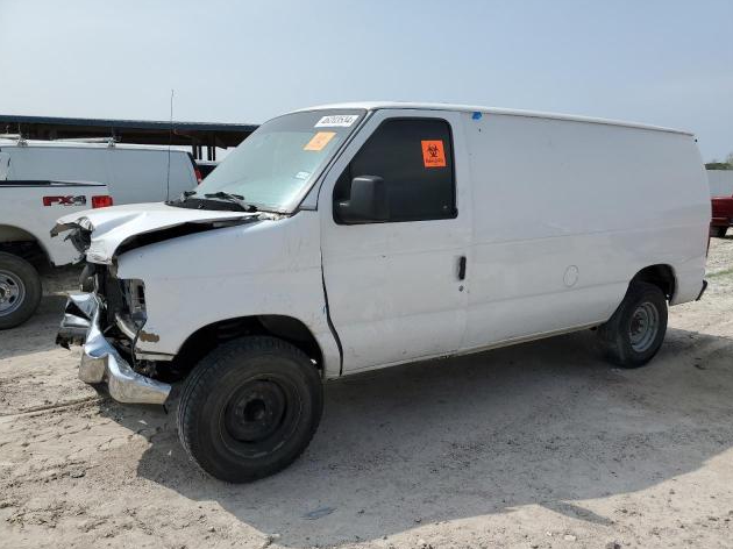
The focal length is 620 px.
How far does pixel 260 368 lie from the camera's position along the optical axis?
11.8 feet

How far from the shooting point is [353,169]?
12.6 feet

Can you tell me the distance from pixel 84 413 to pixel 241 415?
67.4 inches

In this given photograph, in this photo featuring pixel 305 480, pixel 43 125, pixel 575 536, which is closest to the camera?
pixel 575 536

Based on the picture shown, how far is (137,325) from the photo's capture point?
11.7 feet

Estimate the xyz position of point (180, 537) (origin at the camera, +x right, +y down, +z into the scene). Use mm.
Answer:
(-945, 1342, 3162)

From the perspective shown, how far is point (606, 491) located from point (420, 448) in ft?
3.91

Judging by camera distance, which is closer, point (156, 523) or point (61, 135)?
point (156, 523)

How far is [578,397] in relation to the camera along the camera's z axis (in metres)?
5.21

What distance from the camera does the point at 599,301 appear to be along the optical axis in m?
5.37

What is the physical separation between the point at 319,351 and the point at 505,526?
4.88 ft

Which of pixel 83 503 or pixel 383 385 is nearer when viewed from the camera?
pixel 83 503

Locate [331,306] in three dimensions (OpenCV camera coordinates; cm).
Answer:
(-22, 20, 380)

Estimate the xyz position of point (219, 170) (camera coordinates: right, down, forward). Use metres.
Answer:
(-1.12, -0.79, 4.72)

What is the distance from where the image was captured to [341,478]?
3.81 m

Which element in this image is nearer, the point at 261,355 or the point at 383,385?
the point at 261,355

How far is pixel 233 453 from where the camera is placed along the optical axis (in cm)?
363

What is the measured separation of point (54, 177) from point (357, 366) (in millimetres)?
7162

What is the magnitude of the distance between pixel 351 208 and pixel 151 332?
1.32 metres

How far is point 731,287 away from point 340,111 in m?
8.43

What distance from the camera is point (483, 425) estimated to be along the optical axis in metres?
4.61

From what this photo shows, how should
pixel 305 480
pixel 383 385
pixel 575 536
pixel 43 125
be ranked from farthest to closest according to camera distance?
pixel 43 125
pixel 383 385
pixel 305 480
pixel 575 536

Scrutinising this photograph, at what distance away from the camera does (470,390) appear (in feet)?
17.4
